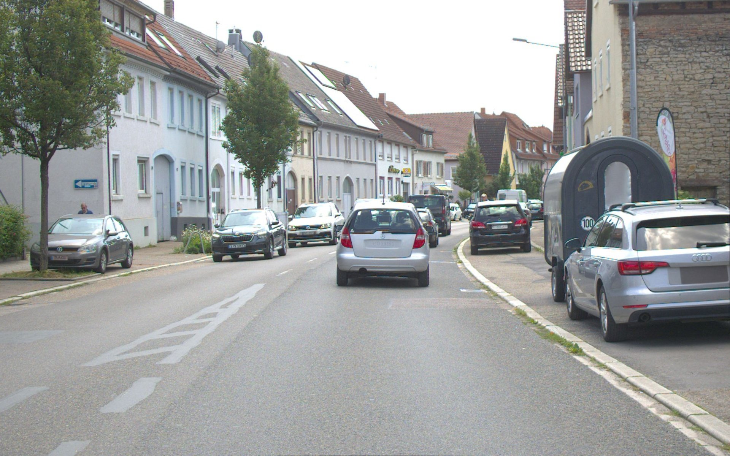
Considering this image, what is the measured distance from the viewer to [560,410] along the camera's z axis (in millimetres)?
9545

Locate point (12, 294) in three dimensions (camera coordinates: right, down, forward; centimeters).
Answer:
(-646, 131, 2407)

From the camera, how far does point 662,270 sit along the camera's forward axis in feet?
43.6

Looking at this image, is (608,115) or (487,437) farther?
(608,115)

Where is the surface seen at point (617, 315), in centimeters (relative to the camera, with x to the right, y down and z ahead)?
(275, 99, 1404)

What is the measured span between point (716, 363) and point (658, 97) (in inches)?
1041

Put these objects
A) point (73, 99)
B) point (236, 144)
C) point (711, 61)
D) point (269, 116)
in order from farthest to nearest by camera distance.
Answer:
point (236, 144) > point (269, 116) > point (711, 61) > point (73, 99)

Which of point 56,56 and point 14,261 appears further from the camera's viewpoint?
point 14,261

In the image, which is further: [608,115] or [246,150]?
[246,150]

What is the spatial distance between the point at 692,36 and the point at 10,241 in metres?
19.7

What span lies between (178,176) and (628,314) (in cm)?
3971

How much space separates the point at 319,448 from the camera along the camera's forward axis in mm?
8035

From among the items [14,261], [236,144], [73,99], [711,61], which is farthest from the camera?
[236,144]

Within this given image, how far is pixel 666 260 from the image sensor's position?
13.2 metres

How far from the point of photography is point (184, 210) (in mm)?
52502

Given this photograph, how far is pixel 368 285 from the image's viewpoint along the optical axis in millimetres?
23353

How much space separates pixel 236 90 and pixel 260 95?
811 centimetres

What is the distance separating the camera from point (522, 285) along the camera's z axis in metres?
22.8

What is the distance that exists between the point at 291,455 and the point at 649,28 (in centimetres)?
3122

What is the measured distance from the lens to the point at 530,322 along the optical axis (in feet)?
53.4

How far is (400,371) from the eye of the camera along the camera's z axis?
38.0 feet

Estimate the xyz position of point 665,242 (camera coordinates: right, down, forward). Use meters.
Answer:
(3.10, 0.19, 13.33)

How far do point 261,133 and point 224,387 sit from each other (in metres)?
44.0
